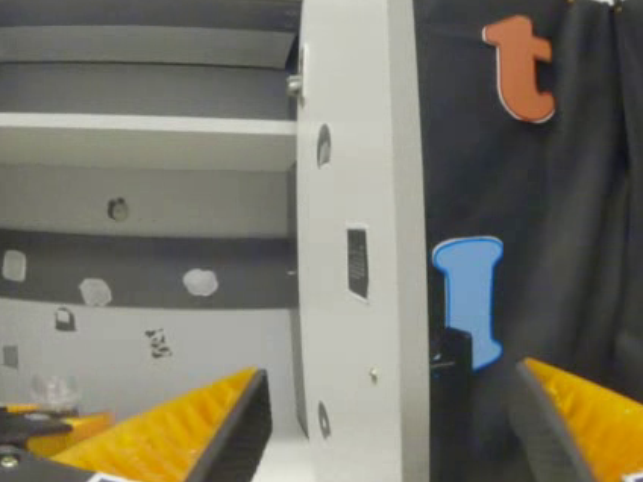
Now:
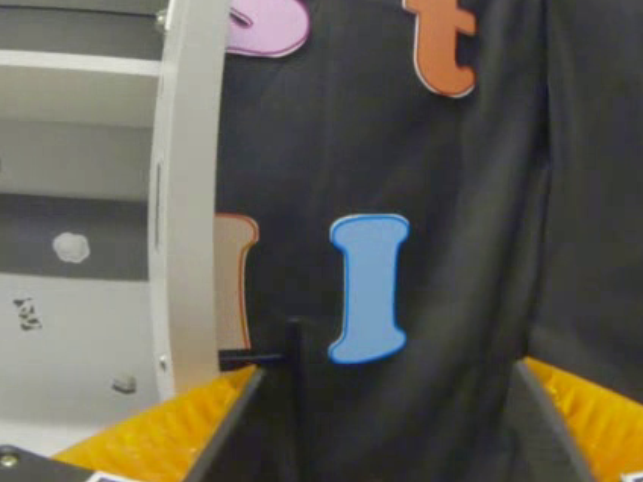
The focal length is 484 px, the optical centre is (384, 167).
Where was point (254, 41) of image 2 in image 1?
hidden
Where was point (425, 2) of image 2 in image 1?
[503, 33]
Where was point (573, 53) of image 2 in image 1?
out of view
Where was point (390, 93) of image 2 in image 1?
[477, 123]
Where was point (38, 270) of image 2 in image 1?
[169, 304]
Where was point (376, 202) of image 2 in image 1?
[472, 226]
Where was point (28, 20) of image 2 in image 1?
[140, 75]
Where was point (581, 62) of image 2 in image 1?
out of view
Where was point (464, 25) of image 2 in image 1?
[541, 52]
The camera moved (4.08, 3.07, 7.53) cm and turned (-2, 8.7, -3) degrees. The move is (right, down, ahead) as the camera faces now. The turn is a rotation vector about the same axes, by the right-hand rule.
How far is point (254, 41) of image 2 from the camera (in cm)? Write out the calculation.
Same point in image 1: hidden, so can't triangulate
Estimated depth ≈ 78.5 cm
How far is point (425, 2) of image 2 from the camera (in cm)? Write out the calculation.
Same point in image 1: (503, 33)
Lens distortion: too large to triangulate
Estimated depth ≈ 99.4 cm
